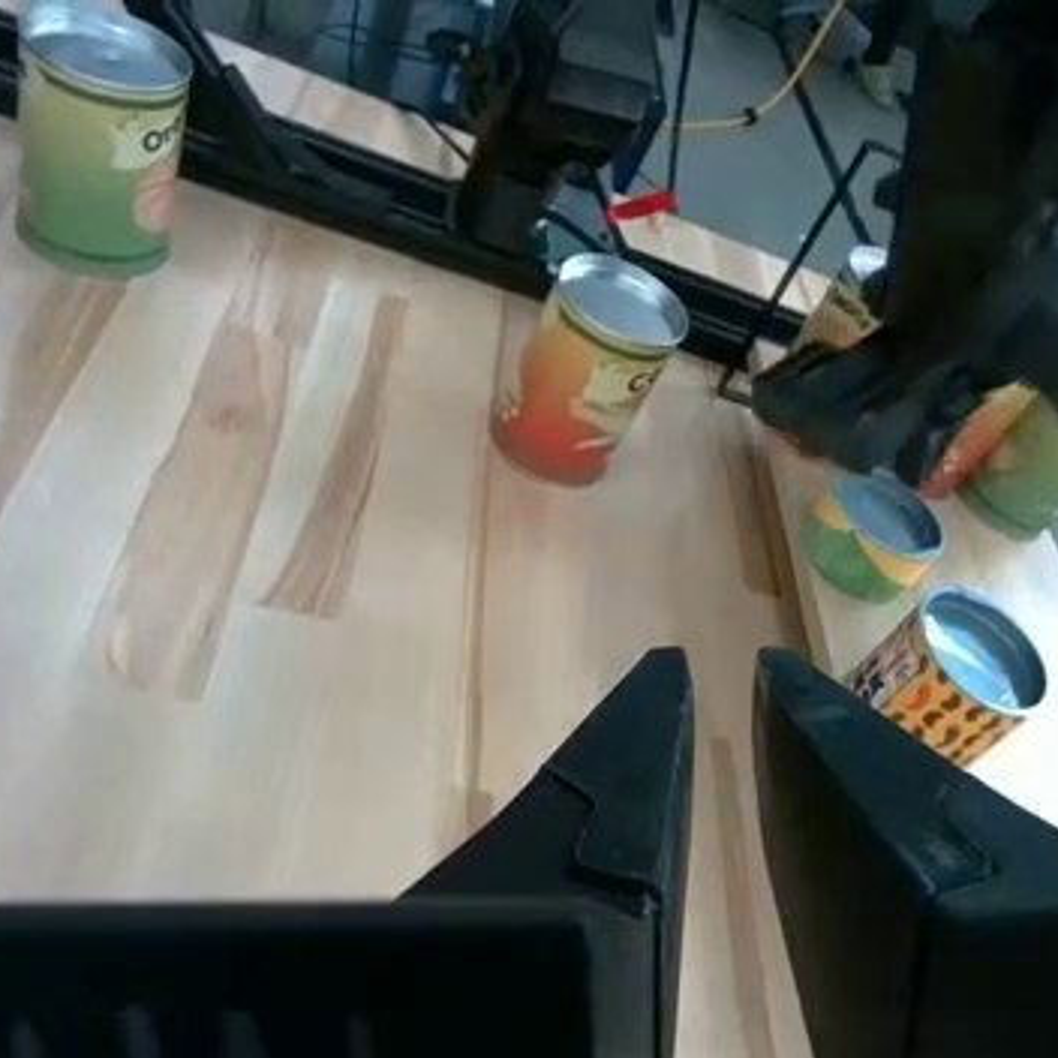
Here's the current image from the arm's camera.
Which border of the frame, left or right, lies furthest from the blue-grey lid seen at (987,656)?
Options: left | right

left

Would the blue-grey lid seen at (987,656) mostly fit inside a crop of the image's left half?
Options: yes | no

no

